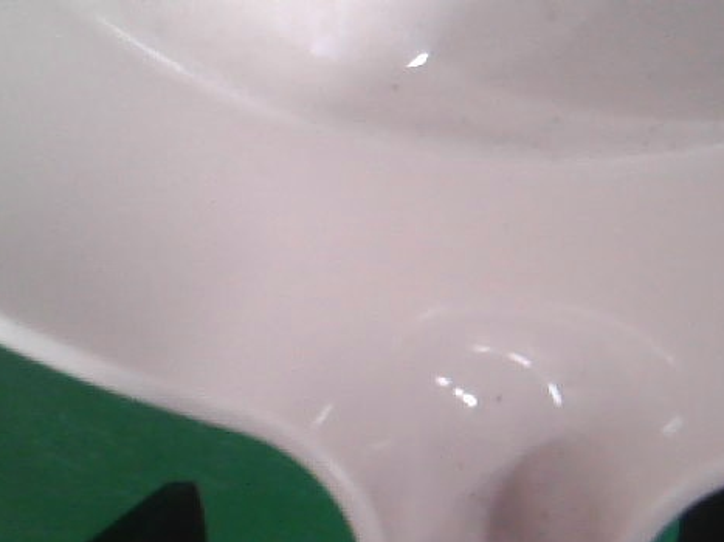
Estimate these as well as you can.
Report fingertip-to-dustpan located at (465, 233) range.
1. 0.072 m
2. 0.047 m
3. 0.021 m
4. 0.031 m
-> 2
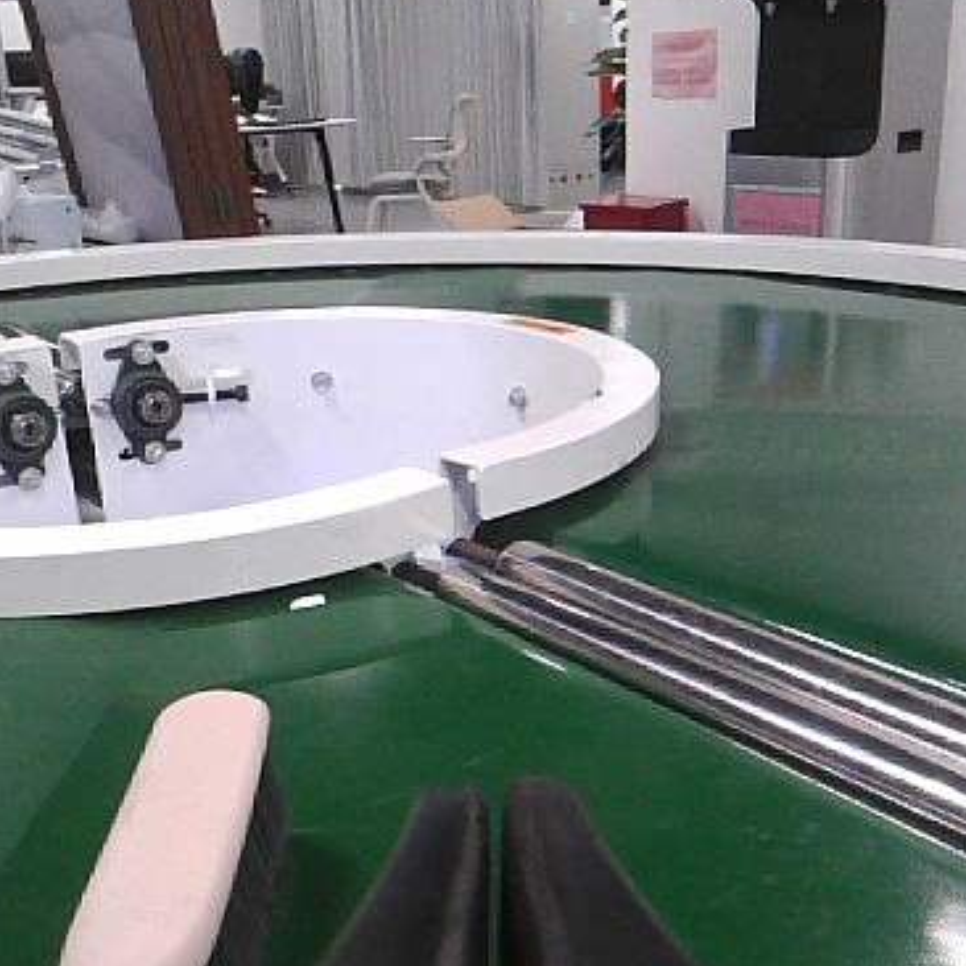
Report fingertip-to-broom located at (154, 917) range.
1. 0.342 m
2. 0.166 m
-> 2
